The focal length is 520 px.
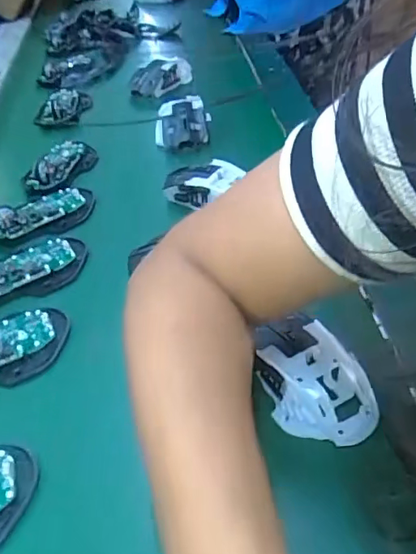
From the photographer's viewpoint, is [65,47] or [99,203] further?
[65,47]

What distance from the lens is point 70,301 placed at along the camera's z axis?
1.497 feet

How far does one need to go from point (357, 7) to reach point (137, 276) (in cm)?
76.8

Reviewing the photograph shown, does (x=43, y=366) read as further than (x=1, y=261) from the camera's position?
No

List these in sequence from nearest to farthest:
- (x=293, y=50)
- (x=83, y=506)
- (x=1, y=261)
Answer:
(x=83, y=506)
(x=1, y=261)
(x=293, y=50)

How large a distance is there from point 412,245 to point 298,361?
0.14 m

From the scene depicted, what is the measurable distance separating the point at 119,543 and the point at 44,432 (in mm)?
91

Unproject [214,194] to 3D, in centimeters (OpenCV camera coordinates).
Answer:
(0.6, -8.2, 51.0)

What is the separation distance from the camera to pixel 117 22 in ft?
3.13

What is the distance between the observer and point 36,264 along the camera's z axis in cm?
48.2

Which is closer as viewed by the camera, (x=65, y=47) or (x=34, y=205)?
(x=34, y=205)

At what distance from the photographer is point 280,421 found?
345 mm

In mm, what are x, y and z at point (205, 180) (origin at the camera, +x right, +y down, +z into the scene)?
(-2, -96, 512)

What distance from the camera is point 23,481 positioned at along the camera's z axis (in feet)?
1.08

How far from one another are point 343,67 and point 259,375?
0.76 metres

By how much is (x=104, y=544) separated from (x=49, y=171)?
41.0 centimetres

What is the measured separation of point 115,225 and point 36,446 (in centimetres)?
26.7

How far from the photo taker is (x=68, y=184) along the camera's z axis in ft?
1.92

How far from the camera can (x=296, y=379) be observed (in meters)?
0.34

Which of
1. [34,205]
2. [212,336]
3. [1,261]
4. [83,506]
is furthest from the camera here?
[34,205]

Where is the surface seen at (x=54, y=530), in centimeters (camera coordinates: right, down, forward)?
(-9.2, 15.3, 31.1)

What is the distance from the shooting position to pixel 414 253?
0.23m

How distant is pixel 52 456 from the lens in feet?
1.13
